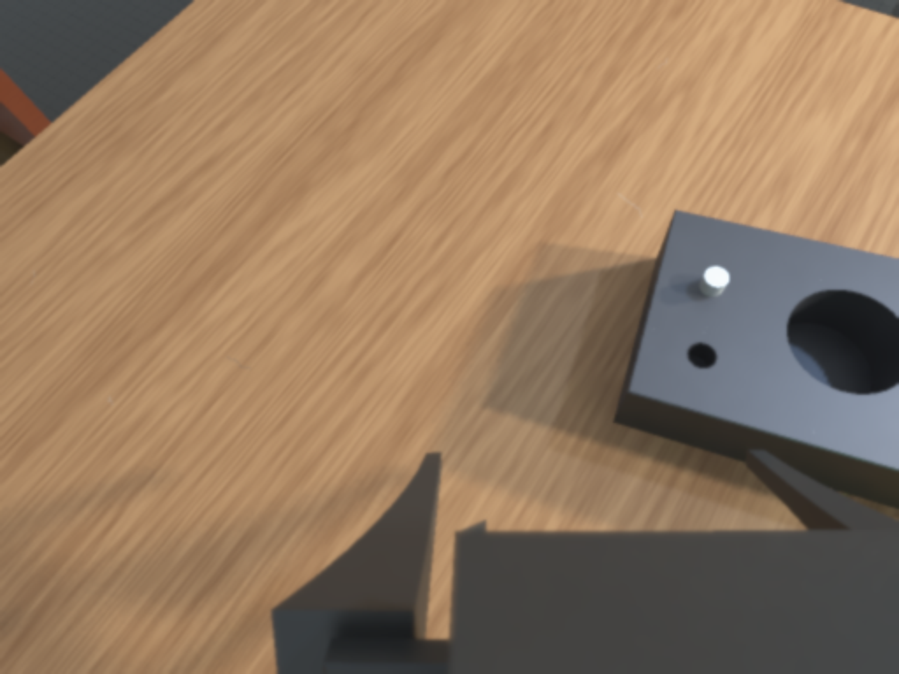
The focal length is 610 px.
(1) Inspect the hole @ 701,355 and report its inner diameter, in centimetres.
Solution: 1.0cm
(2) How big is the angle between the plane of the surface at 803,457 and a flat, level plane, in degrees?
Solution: 90°
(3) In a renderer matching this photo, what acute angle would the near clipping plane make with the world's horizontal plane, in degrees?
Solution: 26°
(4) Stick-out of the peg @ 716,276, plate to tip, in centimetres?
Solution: 0.7cm
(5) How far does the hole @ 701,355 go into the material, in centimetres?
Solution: 1.1cm
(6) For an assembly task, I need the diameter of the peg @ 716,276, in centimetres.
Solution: 0.8cm
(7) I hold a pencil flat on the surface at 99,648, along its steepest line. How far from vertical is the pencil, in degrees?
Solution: 90°
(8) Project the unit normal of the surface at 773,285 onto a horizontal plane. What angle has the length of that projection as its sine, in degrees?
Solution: 0°
